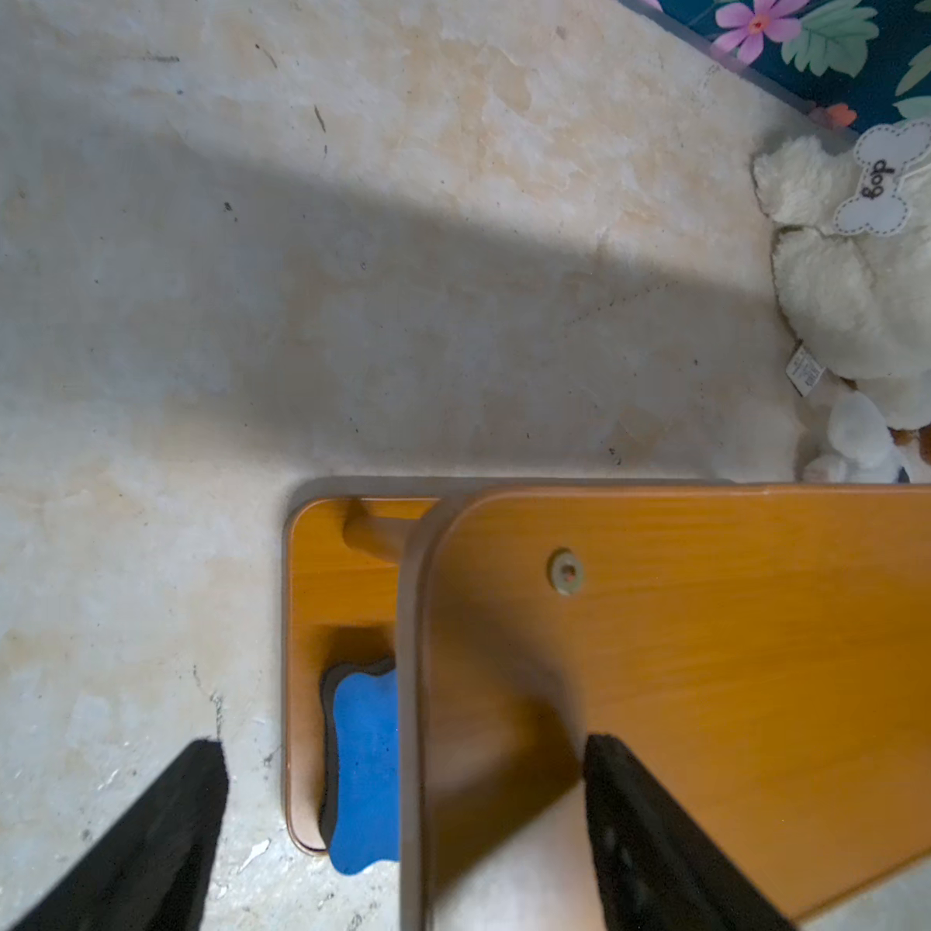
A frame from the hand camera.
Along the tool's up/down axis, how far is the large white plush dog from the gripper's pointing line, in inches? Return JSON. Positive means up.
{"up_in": 1.2}
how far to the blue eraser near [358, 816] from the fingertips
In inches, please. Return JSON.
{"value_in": 4.9}
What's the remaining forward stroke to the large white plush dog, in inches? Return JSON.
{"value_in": 10.1}
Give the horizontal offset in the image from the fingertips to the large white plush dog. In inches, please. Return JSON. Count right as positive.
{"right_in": 11.5}
